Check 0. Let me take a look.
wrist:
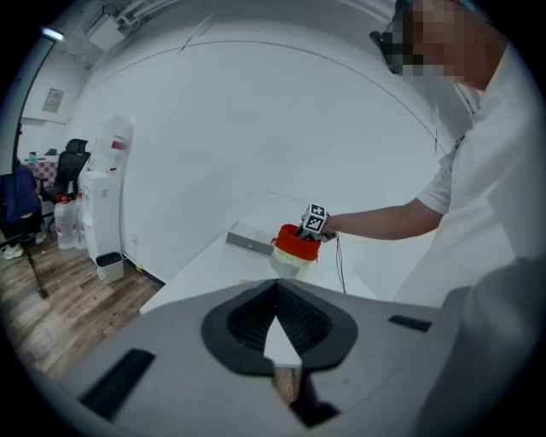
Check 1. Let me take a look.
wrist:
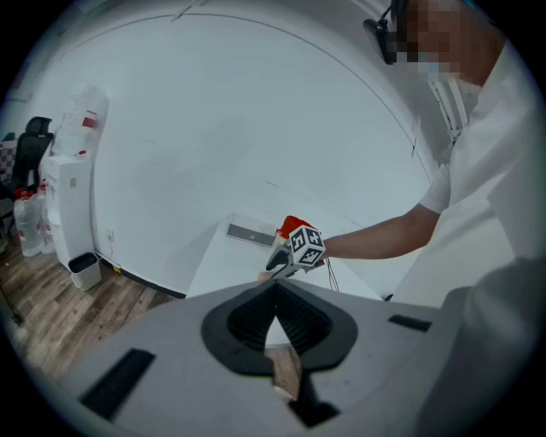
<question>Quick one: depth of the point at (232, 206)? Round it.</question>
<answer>about 69cm</answer>
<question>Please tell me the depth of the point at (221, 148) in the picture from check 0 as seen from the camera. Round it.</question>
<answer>about 66cm</answer>
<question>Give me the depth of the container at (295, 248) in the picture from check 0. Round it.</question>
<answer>about 46cm</answer>
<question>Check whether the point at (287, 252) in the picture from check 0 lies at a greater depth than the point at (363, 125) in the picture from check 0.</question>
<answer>nope</answer>
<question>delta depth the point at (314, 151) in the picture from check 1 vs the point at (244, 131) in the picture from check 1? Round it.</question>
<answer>about 9cm</answer>
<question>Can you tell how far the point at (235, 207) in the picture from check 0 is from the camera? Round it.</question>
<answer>about 72cm</answer>
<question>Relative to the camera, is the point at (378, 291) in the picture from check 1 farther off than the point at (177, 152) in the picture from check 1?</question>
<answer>yep</answer>
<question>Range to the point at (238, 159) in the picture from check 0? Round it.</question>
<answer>about 67cm</answer>
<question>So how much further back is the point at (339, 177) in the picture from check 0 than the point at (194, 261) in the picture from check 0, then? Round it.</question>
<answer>about 27cm</answer>
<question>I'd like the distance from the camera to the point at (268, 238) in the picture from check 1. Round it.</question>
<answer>about 62cm</answer>
